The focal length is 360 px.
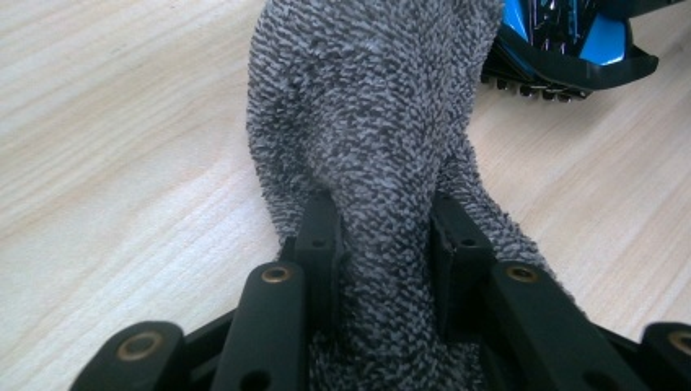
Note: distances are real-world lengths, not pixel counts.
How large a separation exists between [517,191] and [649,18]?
131mm

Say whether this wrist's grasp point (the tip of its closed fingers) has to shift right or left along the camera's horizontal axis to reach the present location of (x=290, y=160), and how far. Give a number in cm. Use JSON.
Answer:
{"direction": "left", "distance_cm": 2.3}

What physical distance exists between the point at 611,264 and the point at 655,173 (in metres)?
0.053

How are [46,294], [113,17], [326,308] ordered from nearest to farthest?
[326,308] → [46,294] → [113,17]

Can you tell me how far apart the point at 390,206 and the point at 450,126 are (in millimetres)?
37

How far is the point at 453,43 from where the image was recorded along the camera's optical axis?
90 millimetres

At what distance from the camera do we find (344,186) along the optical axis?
0.074 metres

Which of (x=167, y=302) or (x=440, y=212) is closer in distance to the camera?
(x=440, y=212)

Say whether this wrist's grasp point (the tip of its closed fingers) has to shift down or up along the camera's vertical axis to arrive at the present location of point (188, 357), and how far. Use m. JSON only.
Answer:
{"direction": "down", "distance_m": 0.020}

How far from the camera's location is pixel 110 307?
0.117m

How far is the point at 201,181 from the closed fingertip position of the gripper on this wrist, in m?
0.067

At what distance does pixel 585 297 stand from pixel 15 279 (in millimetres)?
209

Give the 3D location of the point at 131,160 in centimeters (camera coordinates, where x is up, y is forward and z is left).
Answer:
(1.3, 12.9, 7.9)

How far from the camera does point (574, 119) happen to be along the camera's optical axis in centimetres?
16.3

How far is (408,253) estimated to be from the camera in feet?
0.233

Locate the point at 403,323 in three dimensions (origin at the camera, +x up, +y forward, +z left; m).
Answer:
(-0.025, 0.070, -0.011)

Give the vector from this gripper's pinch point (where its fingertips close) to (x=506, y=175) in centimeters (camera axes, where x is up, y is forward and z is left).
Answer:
(1.6, 3.7, -5.9)

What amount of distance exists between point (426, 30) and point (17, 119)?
0.144 meters

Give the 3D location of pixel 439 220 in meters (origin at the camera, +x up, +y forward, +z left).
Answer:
(-0.005, 0.075, -0.020)

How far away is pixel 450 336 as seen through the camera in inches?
2.84

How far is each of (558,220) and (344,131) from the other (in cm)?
12.0

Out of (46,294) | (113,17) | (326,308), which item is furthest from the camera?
(113,17)

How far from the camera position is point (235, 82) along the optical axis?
14.2 cm

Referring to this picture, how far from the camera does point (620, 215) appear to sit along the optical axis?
0.507 ft

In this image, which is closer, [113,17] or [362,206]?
[362,206]

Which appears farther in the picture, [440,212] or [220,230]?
[220,230]

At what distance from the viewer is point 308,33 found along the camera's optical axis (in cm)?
7.8
